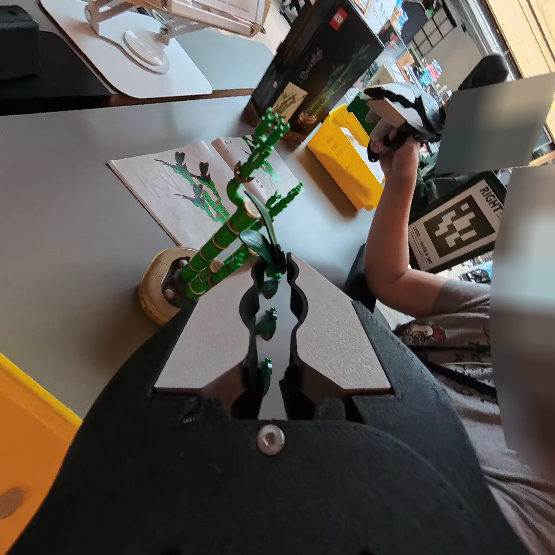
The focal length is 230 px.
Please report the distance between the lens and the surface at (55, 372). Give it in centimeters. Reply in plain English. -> Relative to the camera, the surface at (55, 372) sits at a depth of 20.8 centimeters.
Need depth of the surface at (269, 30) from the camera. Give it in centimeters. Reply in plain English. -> The estimated depth of the surface at (269, 30) from the camera is 284.3 centimeters.
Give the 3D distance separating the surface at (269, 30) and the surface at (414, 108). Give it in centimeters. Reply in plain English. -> Straight-line distance, the surface at (269, 30) to the surface at (414, 108): 370.0 centimeters.
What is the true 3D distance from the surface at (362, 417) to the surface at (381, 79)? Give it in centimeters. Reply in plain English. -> Measured point to point, the surface at (362, 417) and the surface at (381, 79) are 111.0 centimeters apart.
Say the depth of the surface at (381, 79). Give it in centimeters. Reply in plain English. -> The depth at the surface at (381, 79) is 82.0 centimeters.
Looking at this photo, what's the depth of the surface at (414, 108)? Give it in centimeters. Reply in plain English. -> Seen from the camera, the surface at (414, 108) lies at a depth of 37.6 centimeters.
